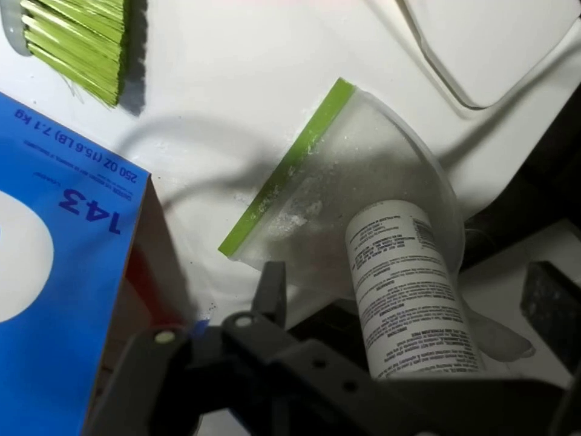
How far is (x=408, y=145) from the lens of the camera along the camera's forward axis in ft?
1.17

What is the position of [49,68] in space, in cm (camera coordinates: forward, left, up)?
(29.8, 15.4, 9.6)

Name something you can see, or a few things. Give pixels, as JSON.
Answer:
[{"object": "clear dustpan", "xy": [356, 160]}]

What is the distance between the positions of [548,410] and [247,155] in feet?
0.98

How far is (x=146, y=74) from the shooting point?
12.09 inches

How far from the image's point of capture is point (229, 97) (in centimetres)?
32.1

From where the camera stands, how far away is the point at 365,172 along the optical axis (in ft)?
1.21

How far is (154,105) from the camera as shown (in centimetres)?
32.2

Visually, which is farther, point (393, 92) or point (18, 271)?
point (393, 92)

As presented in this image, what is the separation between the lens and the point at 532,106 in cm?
36.7

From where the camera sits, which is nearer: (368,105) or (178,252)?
(368,105)

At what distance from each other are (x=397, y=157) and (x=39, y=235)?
0.26 metres

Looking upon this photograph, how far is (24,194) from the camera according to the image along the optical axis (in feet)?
0.89

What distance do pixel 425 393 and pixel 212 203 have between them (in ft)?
1.03

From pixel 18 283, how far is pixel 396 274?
9.24 inches

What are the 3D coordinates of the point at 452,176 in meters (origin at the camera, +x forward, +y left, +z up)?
(0.390, -0.146, 0.037)

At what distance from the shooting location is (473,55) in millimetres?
329

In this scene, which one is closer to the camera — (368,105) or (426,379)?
(426,379)
